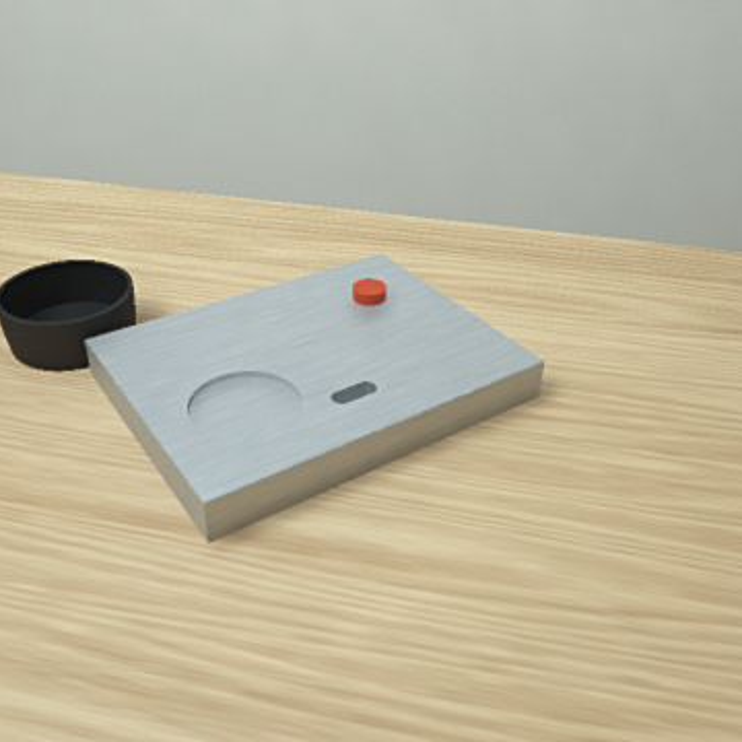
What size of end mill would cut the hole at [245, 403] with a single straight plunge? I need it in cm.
5.1cm

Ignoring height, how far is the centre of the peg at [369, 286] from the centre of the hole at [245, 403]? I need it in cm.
11.2cm

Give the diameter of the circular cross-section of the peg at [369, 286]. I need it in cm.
1.9cm

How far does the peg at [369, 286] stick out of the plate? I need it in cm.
0.7cm

